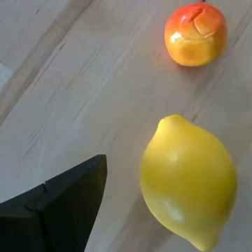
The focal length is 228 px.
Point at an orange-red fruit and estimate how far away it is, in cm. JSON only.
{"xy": [195, 33], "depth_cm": 10.8}
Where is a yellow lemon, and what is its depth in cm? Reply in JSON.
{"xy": [188, 182], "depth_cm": 9.1}
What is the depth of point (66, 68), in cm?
12.5
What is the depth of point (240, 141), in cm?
13.5
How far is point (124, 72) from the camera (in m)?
0.13
